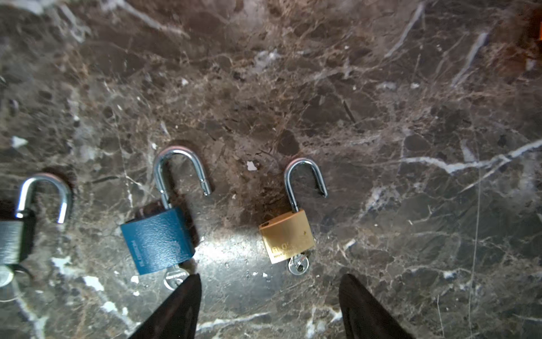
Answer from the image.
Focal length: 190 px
Seen from the camera, the spot at pixel (482, 182) lies at a depth of 0.153 m.
From the lens, the spot at pixel (215, 317) is about 0.147 m away.
The camera depth at the spot at pixel (381, 249) is 0.152 m.
Seen from the camera, the spot at pixel (157, 238) lies at a depth of 0.122 m.
Looking through the camera, the spot at pixel (463, 221) is about 0.155 m away.
The direct distance between the spot at pixel (215, 317) and the spot at pixel (334, 325) works out to 0.097 m.
Relative to the camera, the spot at pixel (402, 156) sits at a depth of 0.144 m.
Seen from the camera, the spot at pixel (334, 325) lies at a depth of 0.157 m.
